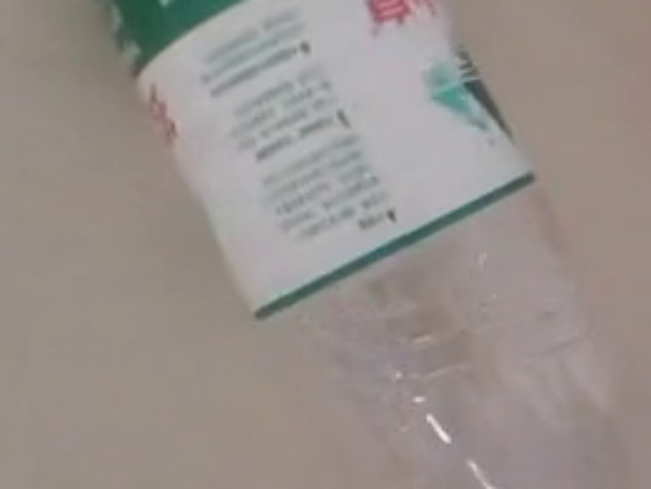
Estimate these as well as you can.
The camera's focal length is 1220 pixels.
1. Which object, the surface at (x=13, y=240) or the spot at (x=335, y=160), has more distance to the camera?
Of the surface at (x=13, y=240) and the spot at (x=335, y=160), the more remote from the camera is the surface at (x=13, y=240).
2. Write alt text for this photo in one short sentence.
A clear plastic bottle with a white and green label against a plain beige surface.
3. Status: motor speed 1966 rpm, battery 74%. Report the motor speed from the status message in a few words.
1966 rpm
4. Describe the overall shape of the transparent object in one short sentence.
It is roughly cylindrical.
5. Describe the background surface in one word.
Plain
